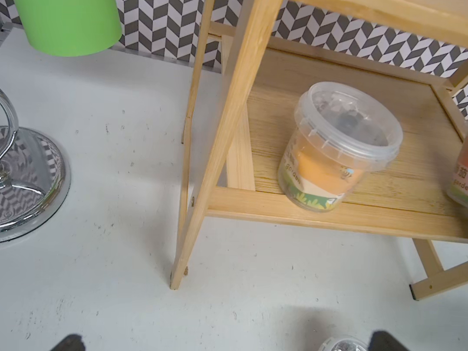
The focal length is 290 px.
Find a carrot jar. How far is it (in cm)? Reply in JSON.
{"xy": [345, 141], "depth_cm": 16.9}
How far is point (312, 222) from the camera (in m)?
0.21
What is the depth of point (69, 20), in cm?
24.3
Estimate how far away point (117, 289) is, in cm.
32.7
